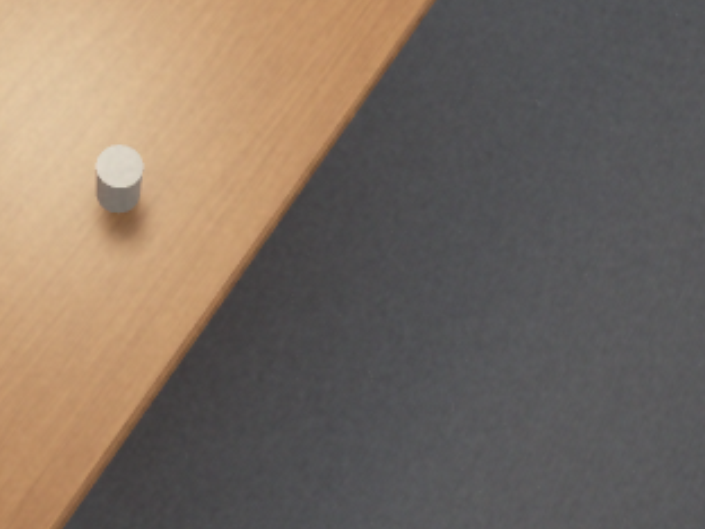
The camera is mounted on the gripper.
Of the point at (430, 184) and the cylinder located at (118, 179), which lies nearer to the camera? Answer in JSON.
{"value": "cylinder located at (118, 179)"}
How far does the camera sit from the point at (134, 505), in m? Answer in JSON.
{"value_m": 0.943}
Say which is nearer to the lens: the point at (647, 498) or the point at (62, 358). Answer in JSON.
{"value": "point at (62, 358)"}
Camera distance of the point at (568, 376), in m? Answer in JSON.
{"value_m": 1.106}
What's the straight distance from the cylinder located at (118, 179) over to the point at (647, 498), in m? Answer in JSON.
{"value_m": 0.855}
